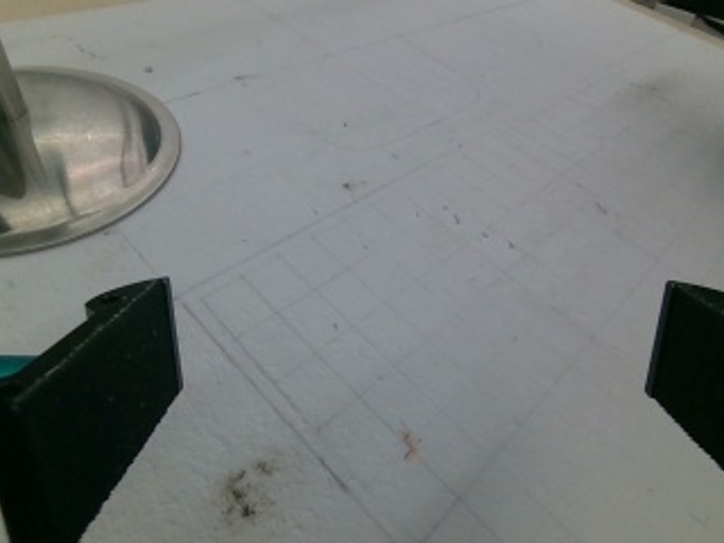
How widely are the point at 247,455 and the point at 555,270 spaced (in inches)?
6.54

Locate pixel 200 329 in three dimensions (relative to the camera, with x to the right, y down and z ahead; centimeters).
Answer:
(-6.1, 2.2, 18.7)

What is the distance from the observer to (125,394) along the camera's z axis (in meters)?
0.08

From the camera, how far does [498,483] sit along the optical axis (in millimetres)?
166

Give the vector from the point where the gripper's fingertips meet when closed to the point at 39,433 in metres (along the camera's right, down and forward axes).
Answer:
(-0.048, 0.012, -0.057)

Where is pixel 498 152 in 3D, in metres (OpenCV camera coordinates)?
(0.084, -0.073, 0.302)

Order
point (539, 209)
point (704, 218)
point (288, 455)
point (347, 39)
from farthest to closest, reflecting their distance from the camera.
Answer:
point (347, 39), point (704, 218), point (539, 209), point (288, 455)

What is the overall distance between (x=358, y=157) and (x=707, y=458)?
211mm

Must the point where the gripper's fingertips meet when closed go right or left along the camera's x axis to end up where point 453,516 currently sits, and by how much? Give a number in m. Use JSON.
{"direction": "right", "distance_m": 0.019}

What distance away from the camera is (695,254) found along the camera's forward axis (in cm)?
26.7

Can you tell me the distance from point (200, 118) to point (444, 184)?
0.466 feet

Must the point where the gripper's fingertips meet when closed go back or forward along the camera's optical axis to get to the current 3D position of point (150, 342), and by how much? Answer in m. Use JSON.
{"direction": "back", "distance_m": 0.030}

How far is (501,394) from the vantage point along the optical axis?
0.619ft

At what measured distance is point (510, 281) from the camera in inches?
9.05

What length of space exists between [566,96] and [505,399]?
277 mm

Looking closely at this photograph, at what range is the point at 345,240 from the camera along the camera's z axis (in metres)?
0.23

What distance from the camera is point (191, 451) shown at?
15.7 centimetres

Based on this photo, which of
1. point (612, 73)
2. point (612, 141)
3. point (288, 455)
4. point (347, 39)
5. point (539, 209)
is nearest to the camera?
point (288, 455)

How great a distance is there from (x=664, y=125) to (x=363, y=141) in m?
0.24

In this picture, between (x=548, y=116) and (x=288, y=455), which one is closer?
(x=288, y=455)

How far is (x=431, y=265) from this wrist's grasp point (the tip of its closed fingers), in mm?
118

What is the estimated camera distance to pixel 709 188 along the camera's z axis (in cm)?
31.5

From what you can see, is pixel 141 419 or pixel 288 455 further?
pixel 288 455

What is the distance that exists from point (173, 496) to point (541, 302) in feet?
0.55

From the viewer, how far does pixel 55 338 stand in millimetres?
174

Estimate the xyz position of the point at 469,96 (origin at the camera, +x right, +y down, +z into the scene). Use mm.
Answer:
(76, -123, 344)
